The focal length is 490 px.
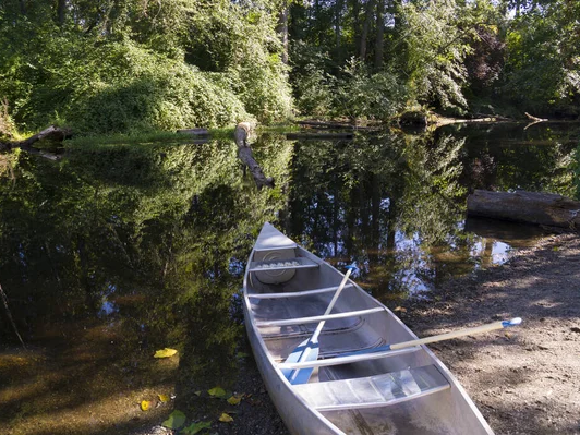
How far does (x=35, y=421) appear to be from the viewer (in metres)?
3.32

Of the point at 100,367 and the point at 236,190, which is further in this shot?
the point at 236,190

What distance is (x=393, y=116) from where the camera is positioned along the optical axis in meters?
30.6

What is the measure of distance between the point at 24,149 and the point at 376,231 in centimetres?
1487

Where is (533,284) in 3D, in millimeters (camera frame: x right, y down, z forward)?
(2657, 725, 5418)

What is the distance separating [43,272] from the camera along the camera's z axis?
627 cm

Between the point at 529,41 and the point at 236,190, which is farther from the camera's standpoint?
the point at 529,41

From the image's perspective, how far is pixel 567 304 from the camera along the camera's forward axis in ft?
15.6

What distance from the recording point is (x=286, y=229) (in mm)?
8164

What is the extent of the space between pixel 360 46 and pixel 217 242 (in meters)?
29.4

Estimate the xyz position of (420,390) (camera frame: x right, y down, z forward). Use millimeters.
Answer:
(733, 975, 2790)

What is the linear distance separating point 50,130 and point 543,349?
1761 cm

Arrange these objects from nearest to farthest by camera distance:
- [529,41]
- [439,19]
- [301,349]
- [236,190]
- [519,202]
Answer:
[301,349] < [519,202] < [236,190] < [529,41] < [439,19]

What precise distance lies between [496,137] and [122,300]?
72.2ft

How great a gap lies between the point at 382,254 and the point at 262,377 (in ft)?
12.0

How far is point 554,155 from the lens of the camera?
54.6 ft

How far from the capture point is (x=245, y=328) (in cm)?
451

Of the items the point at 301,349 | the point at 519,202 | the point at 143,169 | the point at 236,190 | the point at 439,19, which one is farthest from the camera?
the point at 439,19

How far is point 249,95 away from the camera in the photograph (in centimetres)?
2486

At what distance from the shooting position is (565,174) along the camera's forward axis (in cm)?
1248

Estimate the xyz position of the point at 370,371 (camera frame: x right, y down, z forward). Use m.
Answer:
(0.56, 1.08, 3.47)

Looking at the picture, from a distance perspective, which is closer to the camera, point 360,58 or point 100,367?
point 100,367

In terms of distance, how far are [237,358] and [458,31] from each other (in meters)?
33.2
